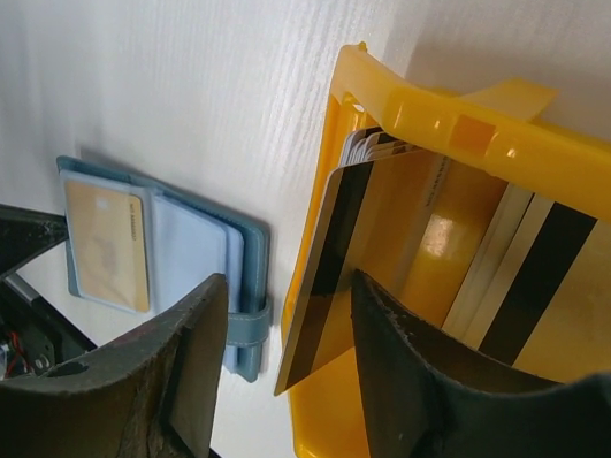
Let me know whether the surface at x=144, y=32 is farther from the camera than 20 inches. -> No.
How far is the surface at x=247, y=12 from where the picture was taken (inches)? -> 7.2 inches.
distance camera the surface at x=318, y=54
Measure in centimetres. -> 17.4 centimetres.
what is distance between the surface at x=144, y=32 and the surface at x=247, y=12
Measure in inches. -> 2.6 inches.
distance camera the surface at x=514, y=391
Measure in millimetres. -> 62 millimetres.
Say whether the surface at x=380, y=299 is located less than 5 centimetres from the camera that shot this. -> No.
